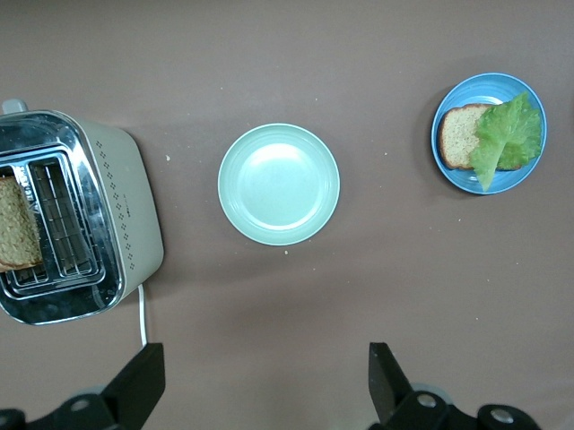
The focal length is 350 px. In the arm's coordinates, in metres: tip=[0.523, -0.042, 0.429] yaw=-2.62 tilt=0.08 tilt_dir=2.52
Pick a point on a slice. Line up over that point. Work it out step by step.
Slice: at (21, 253)
Spot straight below the gripper: (275, 214)
Gap right in the image ≈ -0.291 m
Gap up in the image ≈ -0.009 m
Image right, in the arm's axes = (cos(yaw), sin(yaw)) = (cos(-2.62), sin(-2.62)) = (-0.867, -0.498)
Image up, in the arm's axes = (-sin(yaw), cos(yaw)) = (0.498, -0.867)
Move = gap right × image right + gap up × image up = -0.291 × (-0.867, -0.498) + (-0.009) × (0.498, -0.867) = (0.248, 0.153) m
New position = tip + move = (0.523, -0.042) + (0.248, 0.153) = (0.771, 0.111) m
Distance to move = √(0.248² + 0.153²) = 0.291 m
Lined up before moving (within 0.02 m)? 0.291 ≥ 0.02, so no
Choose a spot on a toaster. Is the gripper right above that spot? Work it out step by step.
Toaster: at (78, 170)
Spot straight below the gripper: (275, 214)
Gap right in the image ≈ -0.222 m
Gap up in the image ≈ 0.084 m
Image right, in the arm's axes = (cos(yaw), sin(yaw)) = (cos(-2.62), sin(-2.62)) = (-0.867, -0.498)
Image up, in the arm's axes = (-sin(yaw), cos(yaw)) = (0.498, -0.867)
Move = gap right × image right + gap up × image up = -0.222 × (-0.867, -0.498) + 0.084 × (0.498, -0.867) = (0.234, 0.038) m
New position = tip + move = (0.523, -0.042) + (0.234, 0.038) = (0.757, -0.004) m
Distance to move = √(0.234² + 0.038²) = 0.237 m
Lined up (within 0.02 m)? 0.237 ≥ 0.02, so no
